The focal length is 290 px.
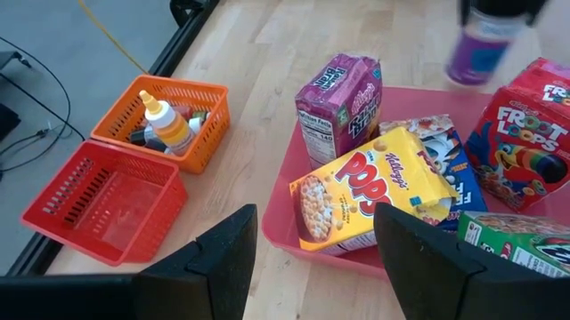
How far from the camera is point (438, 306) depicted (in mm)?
68

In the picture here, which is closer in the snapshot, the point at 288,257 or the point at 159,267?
the point at 159,267

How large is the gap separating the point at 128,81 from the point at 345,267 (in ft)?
6.85

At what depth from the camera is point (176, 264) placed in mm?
62

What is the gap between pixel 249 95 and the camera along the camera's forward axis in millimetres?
425

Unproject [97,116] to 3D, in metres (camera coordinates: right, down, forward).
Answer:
(-1.176, -0.287, 1.770)

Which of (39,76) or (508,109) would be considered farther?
(39,76)

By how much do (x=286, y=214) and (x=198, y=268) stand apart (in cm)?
22.6

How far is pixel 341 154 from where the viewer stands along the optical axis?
0.26m

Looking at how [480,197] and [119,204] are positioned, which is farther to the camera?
[119,204]

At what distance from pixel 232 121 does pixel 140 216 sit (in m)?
0.17

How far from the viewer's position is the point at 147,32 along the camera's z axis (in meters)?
2.19

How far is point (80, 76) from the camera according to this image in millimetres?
2040

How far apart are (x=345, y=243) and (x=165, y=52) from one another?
1.462 ft

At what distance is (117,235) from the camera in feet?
1.11

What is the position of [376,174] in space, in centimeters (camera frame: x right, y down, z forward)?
(7.3, 0.9, 23.6)

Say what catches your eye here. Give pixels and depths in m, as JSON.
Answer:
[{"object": "purple box", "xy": [337, 92], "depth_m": 0.230}, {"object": "yellow box", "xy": [370, 190], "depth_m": 0.233}, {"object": "red box", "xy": [525, 147], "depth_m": 0.221}, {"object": "flat pink tray", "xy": [280, 204], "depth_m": 0.273}]

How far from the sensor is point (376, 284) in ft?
0.86
